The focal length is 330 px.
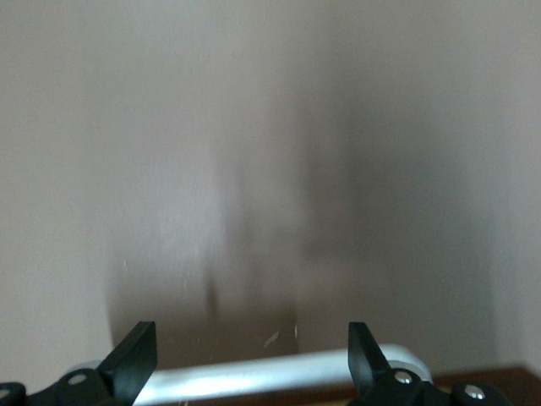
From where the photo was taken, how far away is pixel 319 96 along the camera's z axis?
29.5cm

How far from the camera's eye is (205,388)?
8.93 inches

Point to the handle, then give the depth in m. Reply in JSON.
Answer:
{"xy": [253, 374], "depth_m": 0.235}

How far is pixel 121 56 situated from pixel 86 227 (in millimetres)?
156

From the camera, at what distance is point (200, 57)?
0.952 feet

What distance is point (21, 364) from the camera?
0.973 ft

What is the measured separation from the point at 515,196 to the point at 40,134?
438mm

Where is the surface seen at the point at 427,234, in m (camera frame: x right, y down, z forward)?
(0.144, 0.026, 0.305)

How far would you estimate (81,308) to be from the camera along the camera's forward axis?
0.970 ft

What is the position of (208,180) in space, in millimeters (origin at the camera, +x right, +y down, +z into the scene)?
(-58, -23, 295)

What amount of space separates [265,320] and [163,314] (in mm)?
93

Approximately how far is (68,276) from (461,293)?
365mm

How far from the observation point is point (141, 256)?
0.296 metres

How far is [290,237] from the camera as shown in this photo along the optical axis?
0.985ft

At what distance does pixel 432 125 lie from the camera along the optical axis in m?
0.300
